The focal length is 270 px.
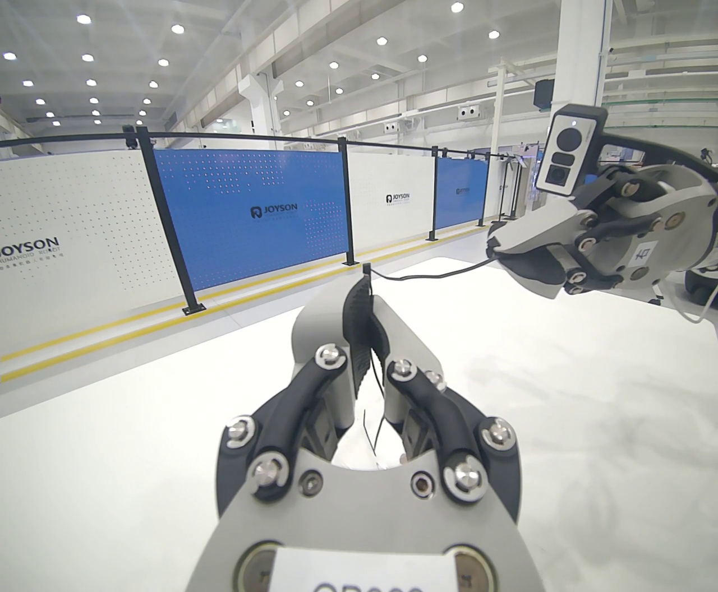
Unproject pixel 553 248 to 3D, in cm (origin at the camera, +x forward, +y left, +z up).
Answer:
(18.1, -13.0, 3.3)

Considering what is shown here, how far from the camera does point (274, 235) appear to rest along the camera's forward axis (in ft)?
7.06

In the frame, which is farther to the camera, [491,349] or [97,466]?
[491,349]

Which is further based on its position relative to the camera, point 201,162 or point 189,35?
point 189,35

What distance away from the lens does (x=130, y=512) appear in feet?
0.65

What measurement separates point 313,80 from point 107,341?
18.124ft

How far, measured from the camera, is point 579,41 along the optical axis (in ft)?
10.15

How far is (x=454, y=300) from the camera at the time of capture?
1.767 ft

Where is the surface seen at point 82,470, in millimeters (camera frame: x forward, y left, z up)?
(231, 270, -167)

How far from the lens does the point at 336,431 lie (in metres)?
0.10

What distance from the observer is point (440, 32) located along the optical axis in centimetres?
400.9

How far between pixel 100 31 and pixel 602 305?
596.4cm

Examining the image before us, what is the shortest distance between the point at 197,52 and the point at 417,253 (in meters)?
4.79

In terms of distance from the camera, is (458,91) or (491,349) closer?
(491,349)

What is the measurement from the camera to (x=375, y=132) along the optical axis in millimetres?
5428

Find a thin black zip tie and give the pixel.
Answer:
(425, 277)

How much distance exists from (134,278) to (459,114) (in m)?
5.80

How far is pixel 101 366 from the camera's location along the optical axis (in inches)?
52.61
